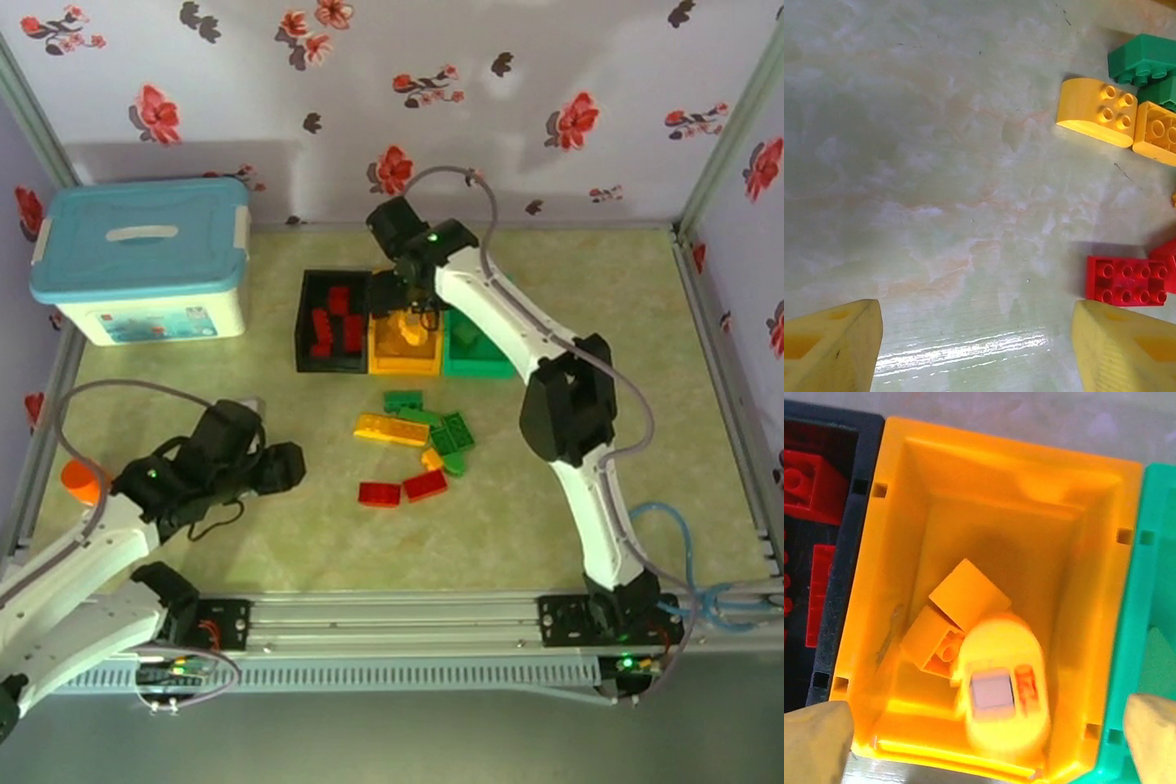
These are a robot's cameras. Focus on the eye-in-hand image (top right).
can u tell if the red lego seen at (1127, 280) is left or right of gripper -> Right.
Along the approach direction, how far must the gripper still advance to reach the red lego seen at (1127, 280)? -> Roughly 3.6 in.
